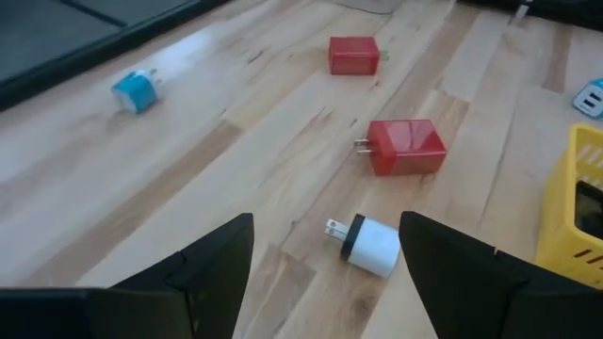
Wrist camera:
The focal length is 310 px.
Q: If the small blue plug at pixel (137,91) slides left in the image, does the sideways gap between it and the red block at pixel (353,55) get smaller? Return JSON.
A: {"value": "no"}
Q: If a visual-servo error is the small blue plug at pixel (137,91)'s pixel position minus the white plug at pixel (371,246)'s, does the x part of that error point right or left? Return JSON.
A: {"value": "left"}
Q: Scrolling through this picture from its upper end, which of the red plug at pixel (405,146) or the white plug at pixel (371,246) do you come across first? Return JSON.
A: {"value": "the red plug"}
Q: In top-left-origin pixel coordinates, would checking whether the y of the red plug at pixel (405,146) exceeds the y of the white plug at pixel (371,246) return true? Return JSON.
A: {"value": "no"}
